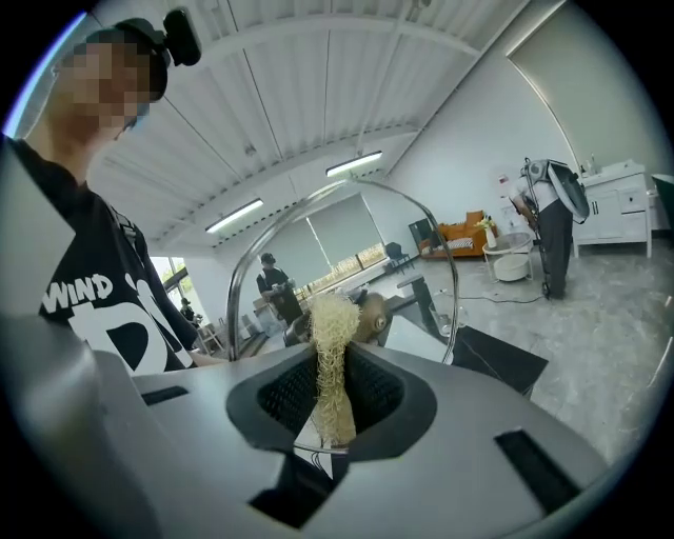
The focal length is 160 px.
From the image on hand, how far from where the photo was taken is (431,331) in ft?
1.566

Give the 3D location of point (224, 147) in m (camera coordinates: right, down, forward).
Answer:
(-1.341, -1.440, 1.420)

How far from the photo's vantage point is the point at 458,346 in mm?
349

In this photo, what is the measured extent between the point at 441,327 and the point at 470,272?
2.369 meters

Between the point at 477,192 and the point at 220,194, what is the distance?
441.5cm

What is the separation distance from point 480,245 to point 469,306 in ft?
4.232

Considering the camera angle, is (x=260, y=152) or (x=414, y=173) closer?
(x=260, y=152)

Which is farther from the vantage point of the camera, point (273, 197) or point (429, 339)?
point (273, 197)

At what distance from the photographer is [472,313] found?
4.327ft

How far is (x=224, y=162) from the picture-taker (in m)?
1.639

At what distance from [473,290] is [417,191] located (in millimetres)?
2934

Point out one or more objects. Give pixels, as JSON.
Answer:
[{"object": "knob", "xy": [378, 320]}, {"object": "lid", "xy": [348, 193]}]

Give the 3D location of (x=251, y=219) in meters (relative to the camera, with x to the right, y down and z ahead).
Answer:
(-2.157, -1.211, 3.691)

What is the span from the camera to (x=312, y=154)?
226.5 cm

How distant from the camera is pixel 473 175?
201.5 cm

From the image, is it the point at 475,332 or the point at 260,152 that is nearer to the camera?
the point at 475,332

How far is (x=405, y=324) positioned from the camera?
596 mm

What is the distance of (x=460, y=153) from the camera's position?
2.001 meters
